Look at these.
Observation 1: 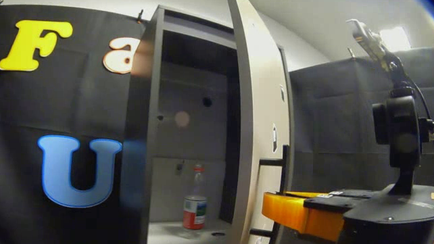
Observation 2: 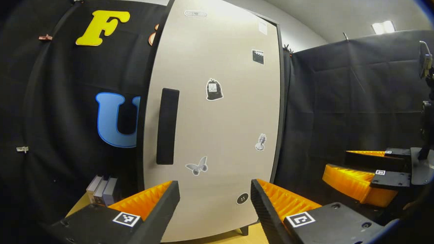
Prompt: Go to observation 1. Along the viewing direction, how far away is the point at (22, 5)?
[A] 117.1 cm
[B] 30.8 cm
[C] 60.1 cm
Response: C

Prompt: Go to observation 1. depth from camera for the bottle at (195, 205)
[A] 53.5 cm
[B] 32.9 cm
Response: A

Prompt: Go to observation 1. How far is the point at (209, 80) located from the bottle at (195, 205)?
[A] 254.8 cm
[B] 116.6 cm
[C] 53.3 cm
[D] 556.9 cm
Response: C

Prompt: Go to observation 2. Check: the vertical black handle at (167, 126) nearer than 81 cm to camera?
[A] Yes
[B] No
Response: A

